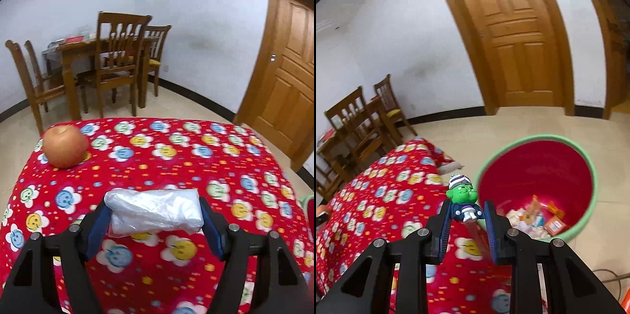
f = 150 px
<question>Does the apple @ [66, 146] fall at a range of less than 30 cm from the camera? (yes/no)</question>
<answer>yes</answer>
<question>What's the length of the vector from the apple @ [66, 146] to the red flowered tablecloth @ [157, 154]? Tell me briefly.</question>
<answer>Roughly 14.7 cm in a straight line.</answer>
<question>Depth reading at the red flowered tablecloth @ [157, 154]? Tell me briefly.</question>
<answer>The depth is 25.0 cm.</answer>
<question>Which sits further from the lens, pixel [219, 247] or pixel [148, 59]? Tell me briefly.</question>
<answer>Pixel [148, 59], by depth.</answer>
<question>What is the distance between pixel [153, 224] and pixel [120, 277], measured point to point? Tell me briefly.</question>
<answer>Approximately 9.0 cm.</answer>
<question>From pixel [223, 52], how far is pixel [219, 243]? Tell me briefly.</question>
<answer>My estimate is 175.5 cm.</answer>
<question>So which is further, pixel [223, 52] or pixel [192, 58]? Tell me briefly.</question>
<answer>Pixel [192, 58], I'd say.</answer>
